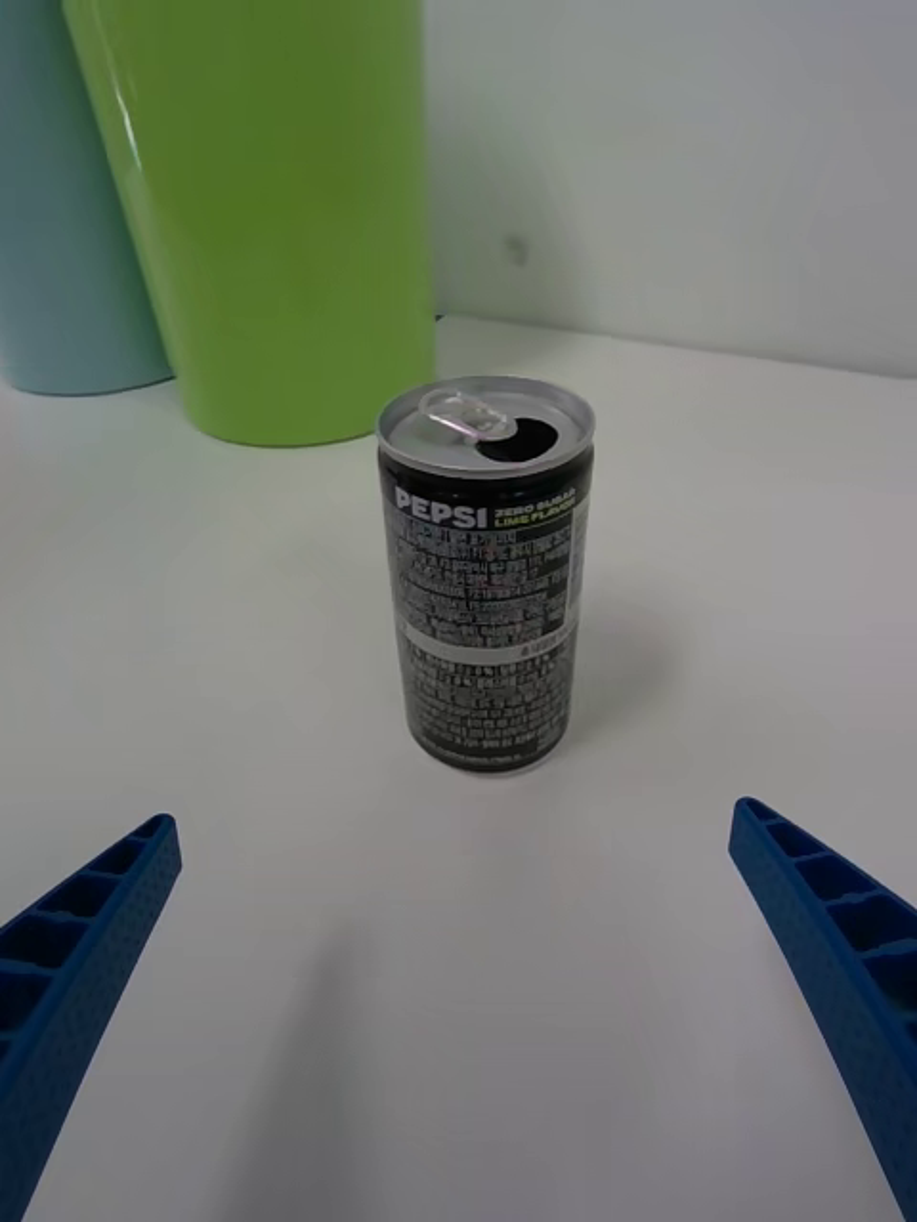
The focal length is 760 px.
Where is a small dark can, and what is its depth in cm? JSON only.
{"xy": [486, 583], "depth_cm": 17.7}
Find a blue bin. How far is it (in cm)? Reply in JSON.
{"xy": [69, 210], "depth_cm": 39.2}
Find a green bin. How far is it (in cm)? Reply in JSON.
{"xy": [287, 210], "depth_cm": 32.3}
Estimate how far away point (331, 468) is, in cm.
37.4
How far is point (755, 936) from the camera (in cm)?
18.2
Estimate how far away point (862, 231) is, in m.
0.405
